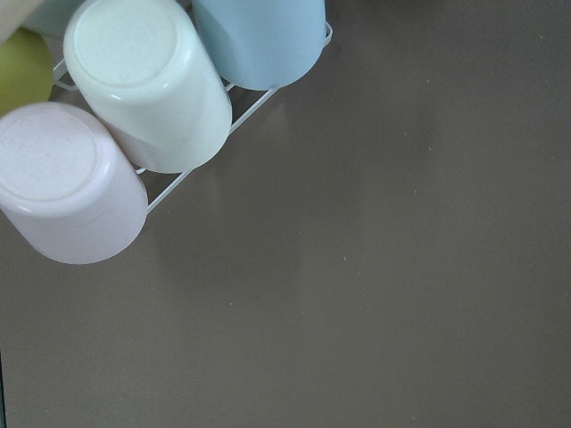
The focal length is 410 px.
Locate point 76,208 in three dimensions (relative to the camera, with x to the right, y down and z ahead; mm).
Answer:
(-100, -4, 199)

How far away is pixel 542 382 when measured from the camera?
1.135 feet

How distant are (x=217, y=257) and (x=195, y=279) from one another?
0.088ft

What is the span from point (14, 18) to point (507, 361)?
40.4cm

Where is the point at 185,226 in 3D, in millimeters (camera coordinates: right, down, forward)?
(-84, 9, 347)

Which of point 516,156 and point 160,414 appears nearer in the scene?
point 516,156

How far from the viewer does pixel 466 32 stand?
0.32 meters

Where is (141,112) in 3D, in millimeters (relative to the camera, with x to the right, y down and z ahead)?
(-67, -48, 191)

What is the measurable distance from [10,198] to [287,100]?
0.687 ft

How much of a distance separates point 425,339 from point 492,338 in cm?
5.6

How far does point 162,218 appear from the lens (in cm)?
34.7

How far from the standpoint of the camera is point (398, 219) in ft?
1.11

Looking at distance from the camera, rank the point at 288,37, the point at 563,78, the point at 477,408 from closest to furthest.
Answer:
the point at 288,37 → the point at 563,78 → the point at 477,408

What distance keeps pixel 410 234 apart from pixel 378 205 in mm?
35

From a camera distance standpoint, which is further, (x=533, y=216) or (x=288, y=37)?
(x=533, y=216)

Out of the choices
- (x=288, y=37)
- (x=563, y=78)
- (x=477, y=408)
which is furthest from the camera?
(x=477, y=408)

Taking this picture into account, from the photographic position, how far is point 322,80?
33.0 cm

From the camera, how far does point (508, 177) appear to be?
1.085ft

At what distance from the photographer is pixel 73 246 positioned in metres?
0.23

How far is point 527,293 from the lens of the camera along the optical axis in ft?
1.11

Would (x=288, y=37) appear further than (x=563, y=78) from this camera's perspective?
No

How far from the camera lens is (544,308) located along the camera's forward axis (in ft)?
1.11

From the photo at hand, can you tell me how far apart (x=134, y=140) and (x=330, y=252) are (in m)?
0.19
